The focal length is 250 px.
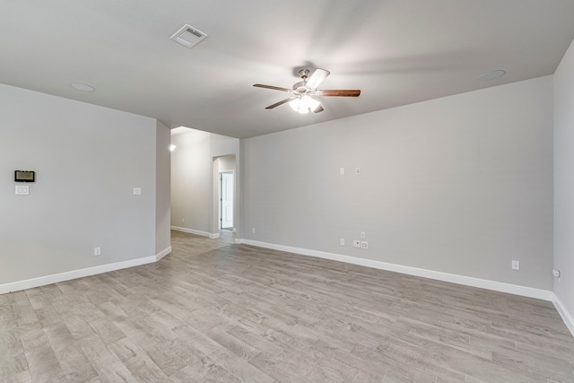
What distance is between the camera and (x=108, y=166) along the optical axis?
4.11m

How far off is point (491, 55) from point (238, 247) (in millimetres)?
5374

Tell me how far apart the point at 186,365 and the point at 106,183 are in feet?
11.2

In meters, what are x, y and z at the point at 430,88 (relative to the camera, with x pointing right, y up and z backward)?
(1.88, 1.35, -3.31)

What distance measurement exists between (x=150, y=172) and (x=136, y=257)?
1.53 metres

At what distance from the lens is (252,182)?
20.2 ft

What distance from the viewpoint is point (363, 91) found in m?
3.43

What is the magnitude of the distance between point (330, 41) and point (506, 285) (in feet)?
11.8

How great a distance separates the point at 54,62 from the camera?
2619mm

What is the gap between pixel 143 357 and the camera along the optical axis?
1.96 meters

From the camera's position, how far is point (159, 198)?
480cm

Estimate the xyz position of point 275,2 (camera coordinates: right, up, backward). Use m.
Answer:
(-0.08, 1.35, -1.80)

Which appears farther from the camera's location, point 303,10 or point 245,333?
point 245,333

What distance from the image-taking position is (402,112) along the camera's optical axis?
399cm

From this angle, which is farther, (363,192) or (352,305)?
(363,192)

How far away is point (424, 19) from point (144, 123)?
442cm

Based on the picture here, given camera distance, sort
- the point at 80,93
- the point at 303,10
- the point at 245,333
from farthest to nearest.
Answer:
the point at 80,93, the point at 245,333, the point at 303,10

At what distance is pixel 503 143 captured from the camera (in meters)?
3.23

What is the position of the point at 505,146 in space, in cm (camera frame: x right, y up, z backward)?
(278, 57, -322)

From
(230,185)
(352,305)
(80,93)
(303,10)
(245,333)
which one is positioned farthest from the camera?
(230,185)

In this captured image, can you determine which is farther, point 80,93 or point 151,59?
point 80,93

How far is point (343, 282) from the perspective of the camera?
358cm

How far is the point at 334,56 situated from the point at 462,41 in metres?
1.13
